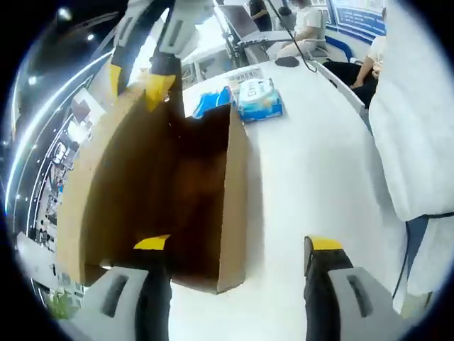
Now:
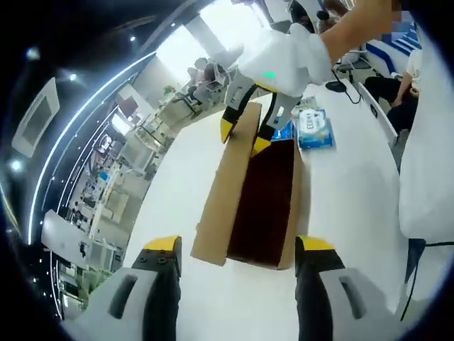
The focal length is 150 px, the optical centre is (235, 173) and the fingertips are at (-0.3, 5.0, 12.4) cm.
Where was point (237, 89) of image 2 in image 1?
[127, 22]
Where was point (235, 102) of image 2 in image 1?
[124, 38]
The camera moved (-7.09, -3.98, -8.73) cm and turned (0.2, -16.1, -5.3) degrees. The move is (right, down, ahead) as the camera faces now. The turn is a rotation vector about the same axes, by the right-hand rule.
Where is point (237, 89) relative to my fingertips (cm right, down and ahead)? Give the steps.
Same point in image 1: (127, 22)
Lens distortion: too large to triangulate
Depth ≈ 18.0 cm
Right of the camera ≈ 0.3 cm
Down from the camera ≈ -11.2 cm
Offset = (right, down, depth) - fingertips = (0.3, -11.2, 18.0) - (-0.3, 5.0, 12.4) = (0.6, -16.2, 5.6) cm
Between the fingers? no
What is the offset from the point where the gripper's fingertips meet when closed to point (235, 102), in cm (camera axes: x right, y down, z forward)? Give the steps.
Same point in image 1: (124, 38)
Lens distortion: too large to triangulate
Depth ≈ 19.3 cm
Right of the camera ≈ 0.0 cm
Down from the camera ≈ -9.9 cm
Offset = (right, down, depth) - fingertips = (0.0, -9.9, 19.3) - (-0.3, 5.0, 12.4) = (0.3, -14.9, 6.9) cm
Between the fingers? no
